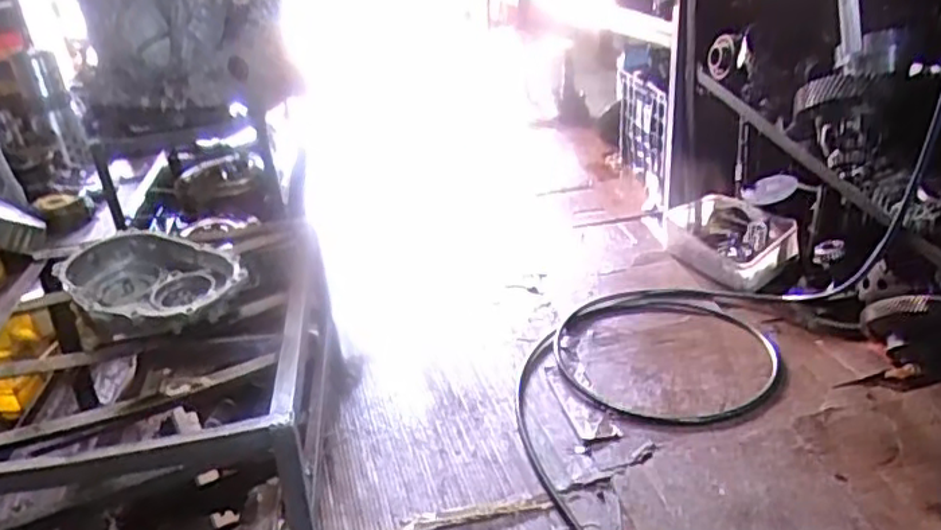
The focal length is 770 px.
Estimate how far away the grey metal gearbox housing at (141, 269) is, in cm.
120.8
